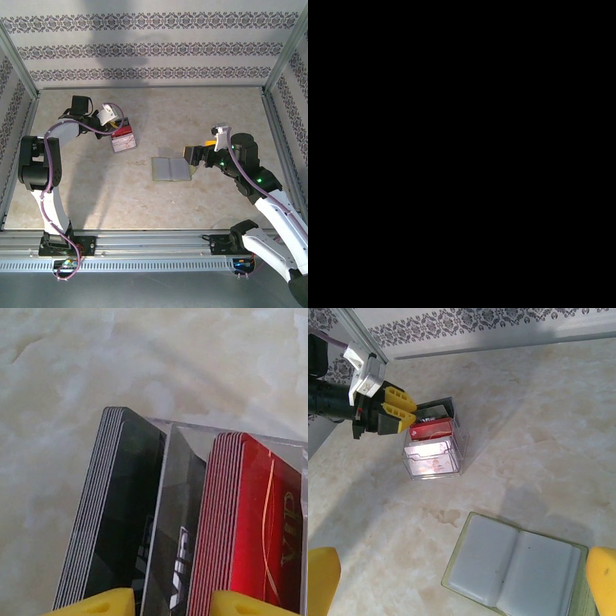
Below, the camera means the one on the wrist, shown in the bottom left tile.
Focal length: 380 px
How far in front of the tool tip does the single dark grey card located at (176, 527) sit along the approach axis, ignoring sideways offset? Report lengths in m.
~0.035m

